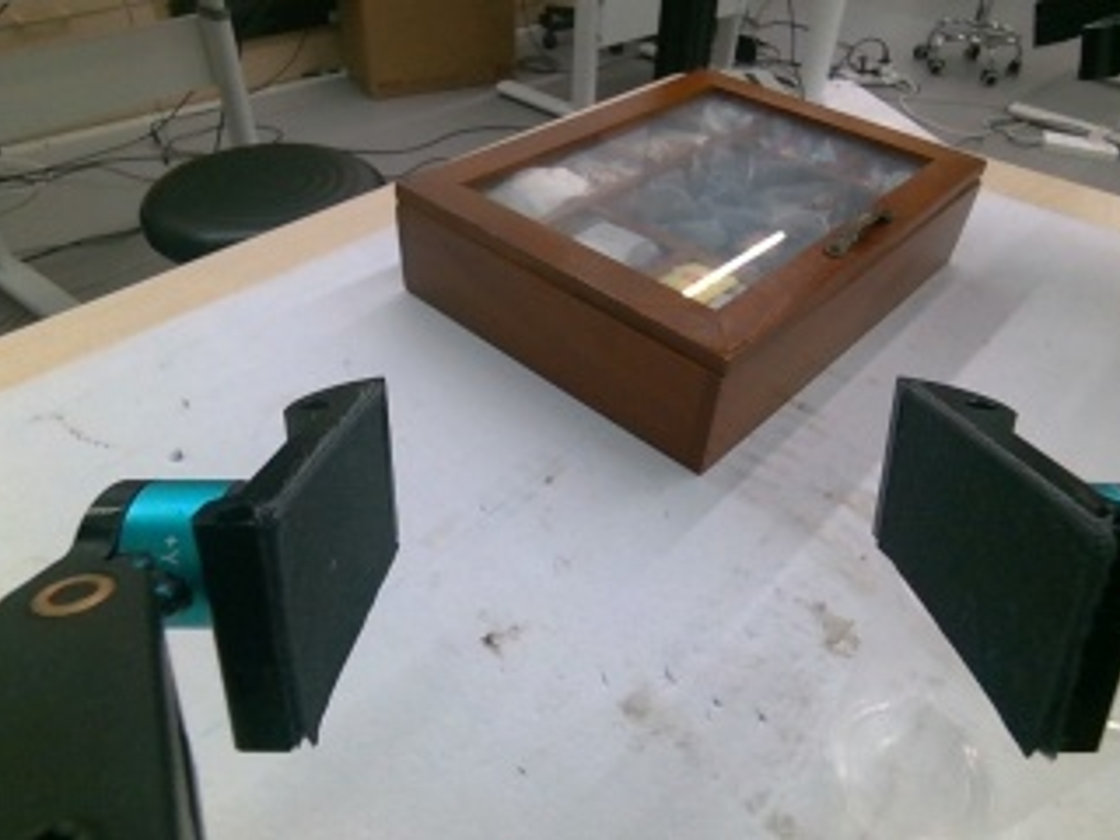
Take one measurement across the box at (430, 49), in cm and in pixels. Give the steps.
Actual span ≈ 56.1 cm
Endpoints: (344, 49), (512, 49)
Span in the image = 512 − 344 = 168 px
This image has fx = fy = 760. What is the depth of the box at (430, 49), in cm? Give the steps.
Distance = focal length × actual span / span in the image = 760 × 56.1 / 168 = 253.8 cm
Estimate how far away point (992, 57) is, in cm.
281.8
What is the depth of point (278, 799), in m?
0.21
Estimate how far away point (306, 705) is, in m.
0.08
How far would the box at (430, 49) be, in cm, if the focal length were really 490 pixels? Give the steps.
Distance = focal length × actual span / span in the image = 490 × 56.1 / 168 = 163.6 cm
